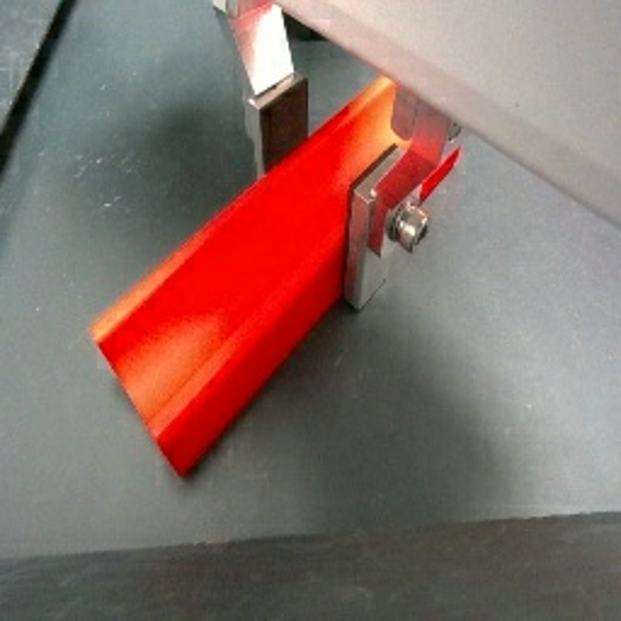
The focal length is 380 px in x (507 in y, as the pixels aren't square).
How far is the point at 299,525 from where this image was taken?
0.106 m

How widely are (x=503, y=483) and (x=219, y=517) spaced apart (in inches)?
3.26

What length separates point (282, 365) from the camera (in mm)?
128

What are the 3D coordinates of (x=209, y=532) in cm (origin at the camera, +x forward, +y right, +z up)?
(10.5, -2.6, -4.7)

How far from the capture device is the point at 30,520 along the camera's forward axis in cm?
10.8

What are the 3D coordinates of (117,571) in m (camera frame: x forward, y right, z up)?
(0.090, -0.045, -0.047)

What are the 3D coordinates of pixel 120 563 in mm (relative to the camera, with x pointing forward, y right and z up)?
(94, -46, -48)

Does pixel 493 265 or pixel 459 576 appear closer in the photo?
pixel 459 576

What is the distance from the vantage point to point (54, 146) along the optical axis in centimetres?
18.1

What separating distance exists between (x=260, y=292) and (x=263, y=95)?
0.210 feet

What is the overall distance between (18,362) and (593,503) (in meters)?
0.186

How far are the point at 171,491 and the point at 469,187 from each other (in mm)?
148

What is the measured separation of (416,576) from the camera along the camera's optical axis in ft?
0.273

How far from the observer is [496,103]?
2.45 inches

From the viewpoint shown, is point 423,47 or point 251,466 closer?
point 423,47

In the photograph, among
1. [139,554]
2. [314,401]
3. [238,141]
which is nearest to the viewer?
[139,554]

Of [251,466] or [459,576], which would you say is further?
[251,466]

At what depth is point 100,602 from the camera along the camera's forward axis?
0.081 metres

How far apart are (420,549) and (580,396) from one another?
0.238 ft

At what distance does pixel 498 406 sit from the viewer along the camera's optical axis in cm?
12.1

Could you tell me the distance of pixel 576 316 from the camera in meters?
0.135

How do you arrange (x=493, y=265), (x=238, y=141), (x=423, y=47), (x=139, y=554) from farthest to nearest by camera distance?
(x=238, y=141)
(x=493, y=265)
(x=139, y=554)
(x=423, y=47)

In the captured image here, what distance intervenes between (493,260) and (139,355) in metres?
0.130
